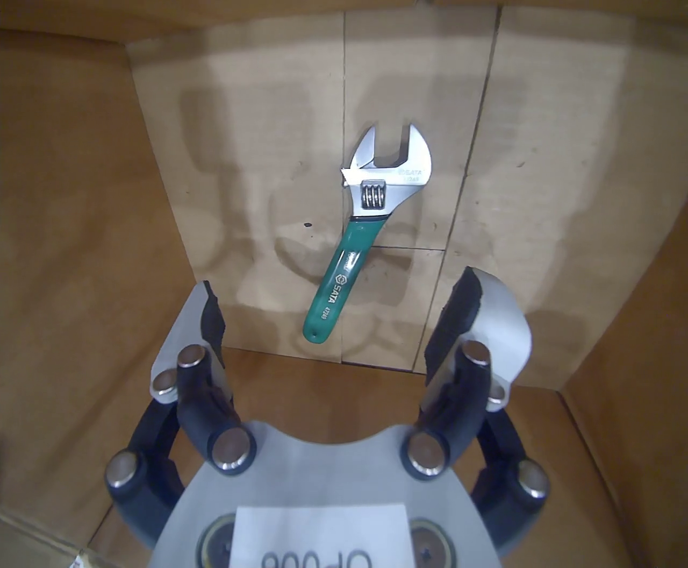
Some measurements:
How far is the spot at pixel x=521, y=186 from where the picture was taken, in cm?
Approximately 12.4 cm.
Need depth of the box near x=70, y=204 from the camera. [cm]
Approximately 11.5 cm.
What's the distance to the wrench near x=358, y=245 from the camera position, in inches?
Approximately 6.0 in.
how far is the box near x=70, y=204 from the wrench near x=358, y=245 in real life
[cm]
Approximately 14.5 cm.
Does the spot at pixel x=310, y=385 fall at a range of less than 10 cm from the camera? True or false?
False.
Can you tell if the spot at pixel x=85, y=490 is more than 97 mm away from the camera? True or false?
True.
